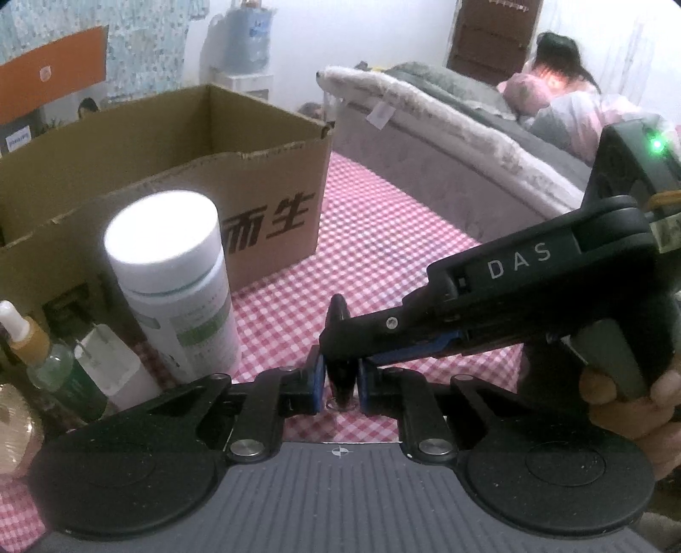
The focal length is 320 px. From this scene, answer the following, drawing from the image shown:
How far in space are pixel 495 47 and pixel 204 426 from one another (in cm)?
308.4

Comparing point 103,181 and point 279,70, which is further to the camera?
point 279,70

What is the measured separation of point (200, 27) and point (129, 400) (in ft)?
6.020

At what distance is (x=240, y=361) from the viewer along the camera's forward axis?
0.183 metres

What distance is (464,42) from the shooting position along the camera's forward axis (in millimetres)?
2130

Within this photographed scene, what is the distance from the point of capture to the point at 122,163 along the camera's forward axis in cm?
26.4

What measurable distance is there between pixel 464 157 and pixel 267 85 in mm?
1413

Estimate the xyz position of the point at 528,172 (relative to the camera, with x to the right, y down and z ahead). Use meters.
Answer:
(0.300, -0.175, 0.432)

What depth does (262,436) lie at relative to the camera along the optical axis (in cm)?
6.5

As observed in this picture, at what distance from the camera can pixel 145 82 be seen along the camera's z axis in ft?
3.801

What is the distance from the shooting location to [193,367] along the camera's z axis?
145 mm

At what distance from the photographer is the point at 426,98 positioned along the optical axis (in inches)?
20.83

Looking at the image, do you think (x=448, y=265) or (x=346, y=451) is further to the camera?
(x=448, y=265)

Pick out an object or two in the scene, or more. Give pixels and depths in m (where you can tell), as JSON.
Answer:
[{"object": "open cardboard box", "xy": [170, 170]}, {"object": "white bottle", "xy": [178, 280], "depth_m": 0.107}, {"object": "checked counter", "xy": [383, 221], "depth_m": 0.313}, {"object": "dropper bottle", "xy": [25, 336]}]

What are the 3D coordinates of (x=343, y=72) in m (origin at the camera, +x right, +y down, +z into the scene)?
(0.002, -0.486, 0.632)

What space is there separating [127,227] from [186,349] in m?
0.062

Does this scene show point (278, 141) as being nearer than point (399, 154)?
Yes

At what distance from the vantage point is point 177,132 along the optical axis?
11.43 inches
